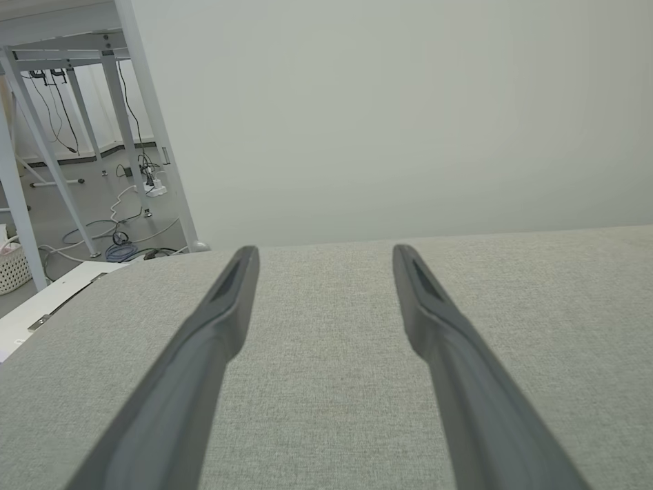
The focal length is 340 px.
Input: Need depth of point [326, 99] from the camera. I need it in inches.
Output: It's about 22.7 inches away.
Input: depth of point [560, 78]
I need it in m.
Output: Maybe 0.544 meters.
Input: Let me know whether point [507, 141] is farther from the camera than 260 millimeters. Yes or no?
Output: Yes.
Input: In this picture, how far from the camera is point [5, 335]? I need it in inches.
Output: Looks like 25.3 inches.
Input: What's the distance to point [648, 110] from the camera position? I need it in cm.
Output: About 56.4 centimeters.
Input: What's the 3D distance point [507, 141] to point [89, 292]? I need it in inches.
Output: Around 27.7 inches, point to point.
